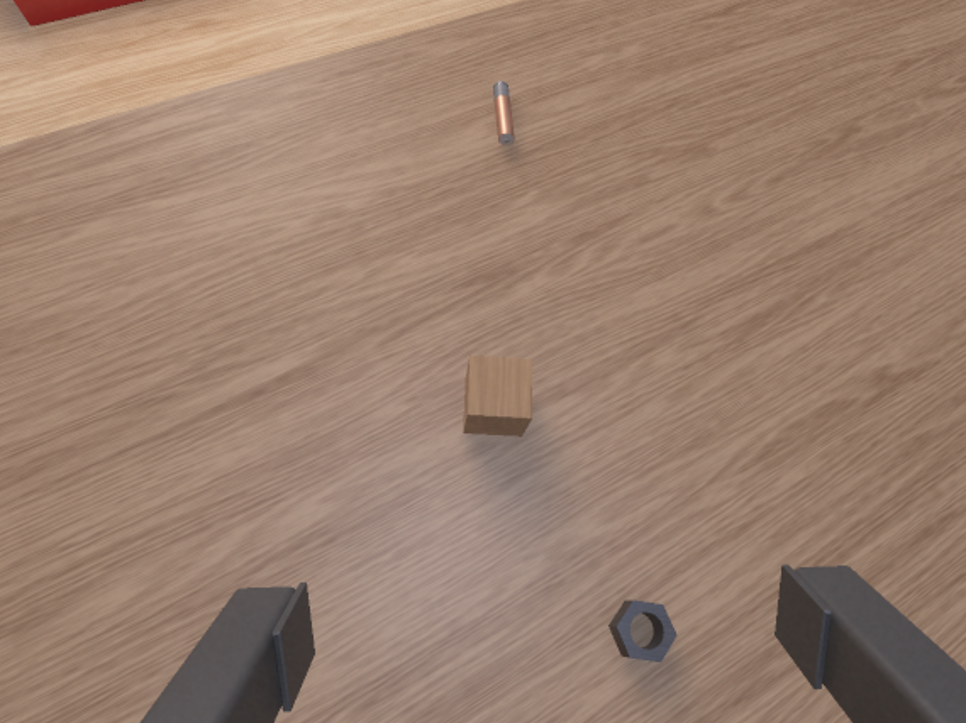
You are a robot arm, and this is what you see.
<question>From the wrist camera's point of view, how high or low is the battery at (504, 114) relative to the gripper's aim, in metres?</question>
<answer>up: 0.156</answer>
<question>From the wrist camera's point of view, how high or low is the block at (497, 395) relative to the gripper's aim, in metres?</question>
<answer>up: 0.003</answer>
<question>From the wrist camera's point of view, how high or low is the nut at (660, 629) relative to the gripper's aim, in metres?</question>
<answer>down: 0.105</answer>
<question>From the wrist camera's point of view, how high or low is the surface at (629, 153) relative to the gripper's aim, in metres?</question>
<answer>up: 0.134</answer>
